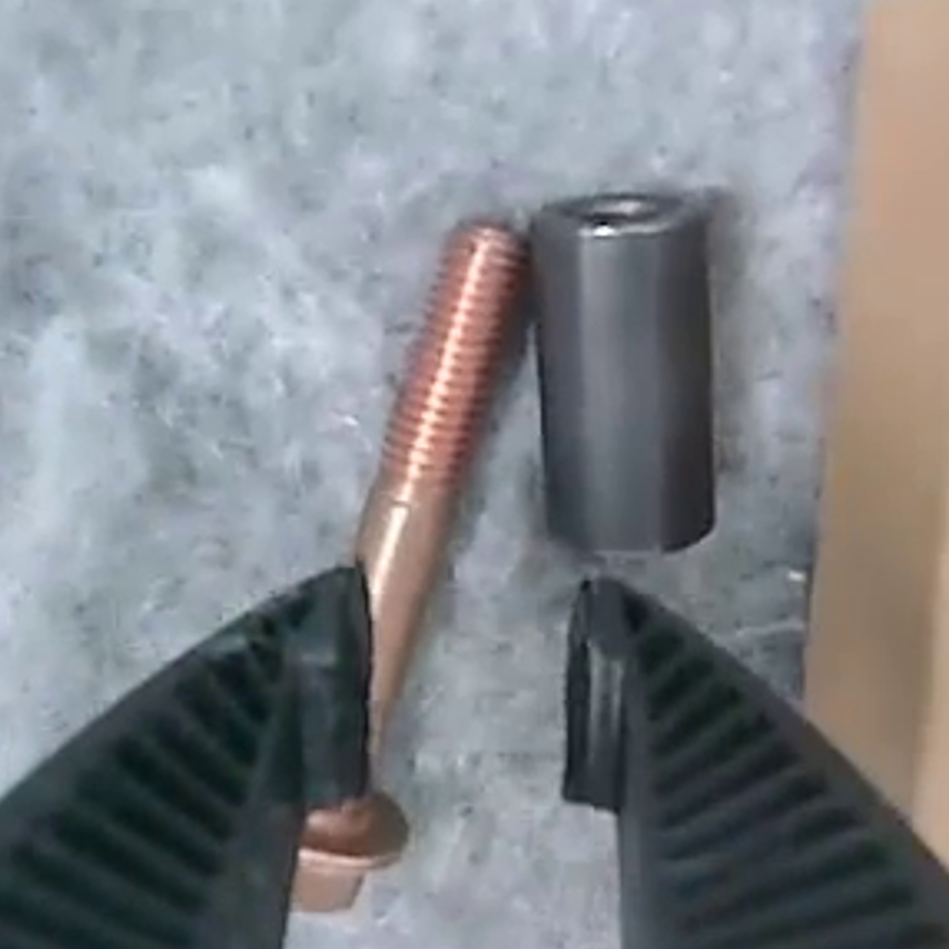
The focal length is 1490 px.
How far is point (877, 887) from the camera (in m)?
0.09
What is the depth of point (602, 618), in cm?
12.1
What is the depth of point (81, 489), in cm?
16.0
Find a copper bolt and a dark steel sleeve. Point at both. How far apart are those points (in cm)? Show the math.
Copper bolt: at (456, 366), depth ≈ 15.4 cm
Dark steel sleeve: at (615, 257), depth ≈ 14.6 cm
Gap in the image plane ≈ 1.9 cm
Depth gap = 15.4 − 14.6 = 0.8 cm
Straight-line distance = √(gap in the image plane² + depth gap²) = √(1.9² + 0.8²) = 2.1 cm
